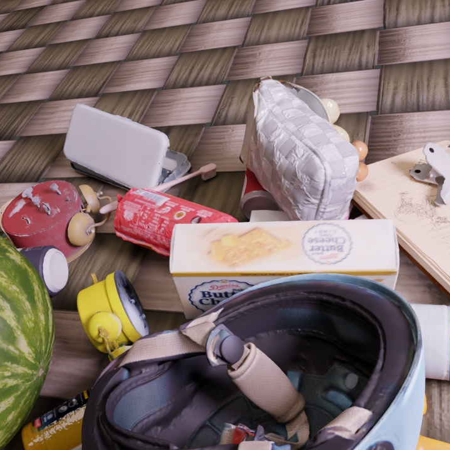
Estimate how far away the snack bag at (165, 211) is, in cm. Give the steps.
Endpoints: (131, 189), (236, 222)
Actual size ≈ 13.5 cm
Apparent size = √((236 − 131)² + (222 − 189)²) = 110 px
Focal length ≈ 570 px
Distance = focal length × actual size ÷ apparent size = 570 × 13.5 ÷ 110 = 70.0 cm
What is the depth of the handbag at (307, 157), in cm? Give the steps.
Endpoints: (297, 84), (297, 220)
Actual size ≈ 15.3 cm
Apparent size = 220 − 84 = 136 px
Distance = focal length × actual size ÷ apparent size = 570 × 15.3 ÷ 136 = 64.1 cm
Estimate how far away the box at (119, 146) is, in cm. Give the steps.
Endpoints: (67, 130), (186, 173)
Actual size ≈ 18.9 cm
Apparent size = √((186 − 67)² + (173 − 130)²) = 127 px
Distance = focal length × actual size ÷ apparent size = 570 × 18.9 ÷ 127 = 84.8 cm
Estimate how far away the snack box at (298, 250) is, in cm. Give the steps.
Endpoints: (169, 270), (399, 263)
Actual size ≈ 22.8 cm
Apparent size = √((399 − 169)² + (270 − 263)²) = 230 px
Distance = focal length × actual size ÷ apparent size = 570 × 22.8 ÷ 230 = 56.5 cm
